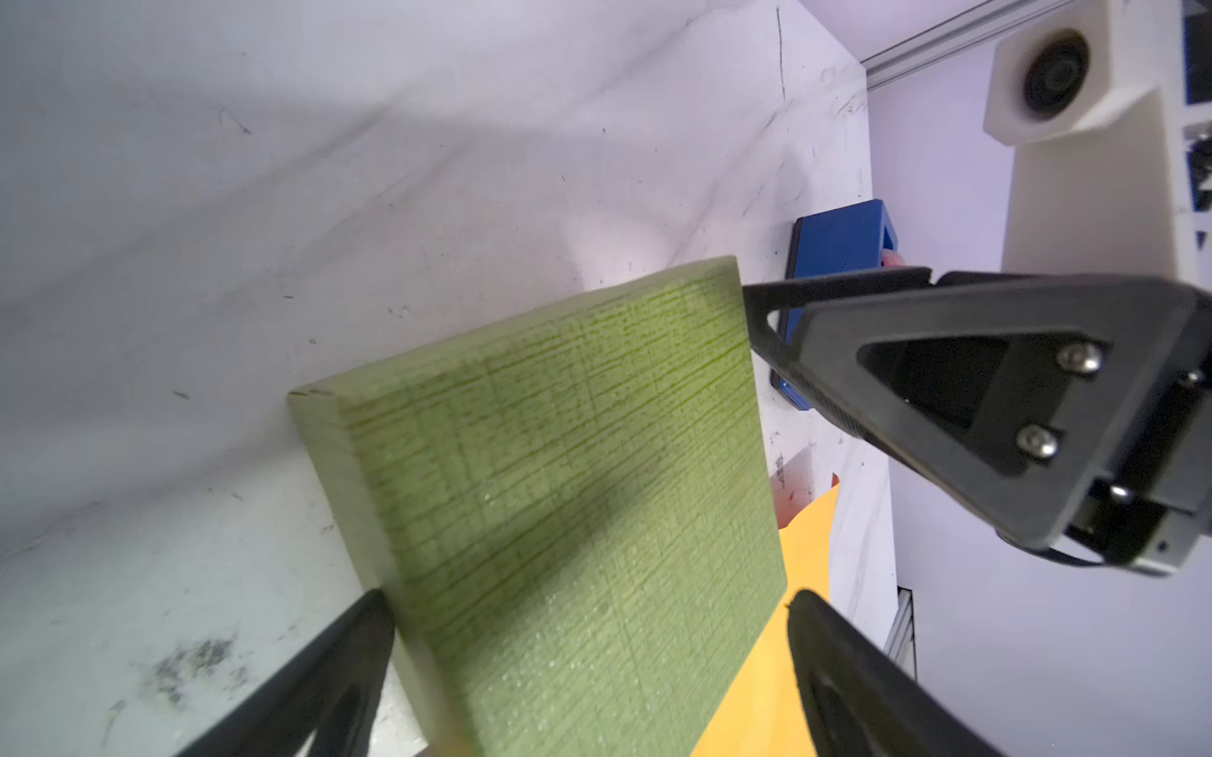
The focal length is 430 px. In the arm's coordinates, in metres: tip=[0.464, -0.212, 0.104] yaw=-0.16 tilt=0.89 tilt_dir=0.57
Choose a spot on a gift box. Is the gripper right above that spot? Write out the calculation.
Gift box: at (557, 490)
Where the gripper would land: (578, 605)
Offset right in the image ≈ -0.008 m
Offset up in the image ≈ 0.026 m
Image right, in the arm's axes = (cos(yaw), sin(yaw)) = (cos(-0.16), sin(-0.16)) = (0.987, -0.159)
Image up, in the arm's axes = (-sin(yaw), cos(yaw)) = (0.159, 0.987)
Move = offset right * image right + offset up * image up = -0.008 * (0.987, -0.159) + 0.026 * (0.159, 0.987) = (-0.004, 0.027) m
New position = tip + move = (0.464, -0.212) + (-0.004, 0.027) = (0.460, -0.185) m
Distance to move = sqrt((-0.004)^2 + 0.027^2) = 0.027 m
Lined up (within 0.02 m)? 0.027 >= 0.02, so no
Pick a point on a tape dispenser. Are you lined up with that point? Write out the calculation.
Tape dispenser: at (834, 241)
Where the gripper would land: (578, 605)
Offset right in the image ≈ 0.307 m
Offset up in the image ≈ 0.170 m
Image right, in the arm's axes = (cos(yaw), sin(yaw)) = (cos(-0.16), sin(-0.16)) = (0.987, -0.159)
Image up, in the arm's axes = (-sin(yaw), cos(yaw)) = (0.159, 0.987)
Move = offset right * image right + offset up * image up = 0.307 * (0.987, -0.159) + 0.170 * (0.159, 0.987) = (0.330, 0.119) m
New position = tip + move = (0.464, -0.212) + (0.330, 0.119) = (0.794, -0.093) m
Distance to move = sqrt(0.330^2 + 0.119^2) = 0.351 m
Lined up (within 0.02 m)? 0.351 >= 0.02, so no
